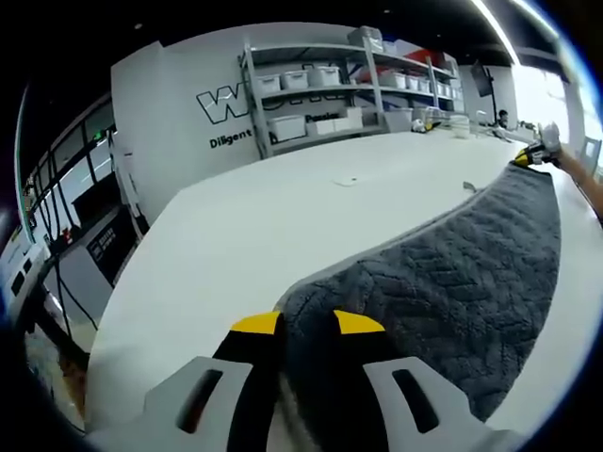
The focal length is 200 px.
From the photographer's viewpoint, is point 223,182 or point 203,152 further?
point 203,152

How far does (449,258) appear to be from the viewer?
13.2cm

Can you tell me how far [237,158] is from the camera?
232.9 centimetres

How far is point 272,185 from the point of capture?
45.6 centimetres

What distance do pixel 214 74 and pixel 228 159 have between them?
117.4cm

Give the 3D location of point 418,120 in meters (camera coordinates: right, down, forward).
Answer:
(0.727, -0.678, 1.001)

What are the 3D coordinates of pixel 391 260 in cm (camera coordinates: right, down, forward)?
(7.2, 2.9, 15.5)

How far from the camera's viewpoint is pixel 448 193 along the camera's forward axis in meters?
0.264

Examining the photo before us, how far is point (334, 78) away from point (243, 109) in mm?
1172

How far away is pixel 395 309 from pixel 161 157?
2.585 metres

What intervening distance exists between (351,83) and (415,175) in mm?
2562

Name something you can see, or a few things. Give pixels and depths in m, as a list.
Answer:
- grey towel [452, 273]: 0.120 m
- white desk [245, 226]: 0.296 m

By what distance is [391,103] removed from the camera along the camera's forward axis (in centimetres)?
288.1

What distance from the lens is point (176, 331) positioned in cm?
13.5

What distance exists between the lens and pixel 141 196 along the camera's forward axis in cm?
177.7

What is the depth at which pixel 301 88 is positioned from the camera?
1.741 meters

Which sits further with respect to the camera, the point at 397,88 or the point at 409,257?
the point at 397,88

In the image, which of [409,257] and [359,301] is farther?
[409,257]
